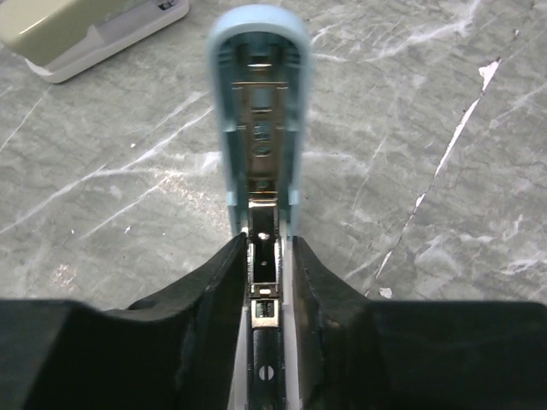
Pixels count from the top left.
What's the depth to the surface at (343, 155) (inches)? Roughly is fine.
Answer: 8in.
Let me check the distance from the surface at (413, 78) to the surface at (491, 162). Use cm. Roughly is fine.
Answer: 7cm.
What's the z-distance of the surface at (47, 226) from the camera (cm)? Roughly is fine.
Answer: 18cm.
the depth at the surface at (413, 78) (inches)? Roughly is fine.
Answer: 9in.
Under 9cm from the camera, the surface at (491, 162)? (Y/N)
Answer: N.
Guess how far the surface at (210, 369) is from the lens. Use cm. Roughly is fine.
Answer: 8cm.
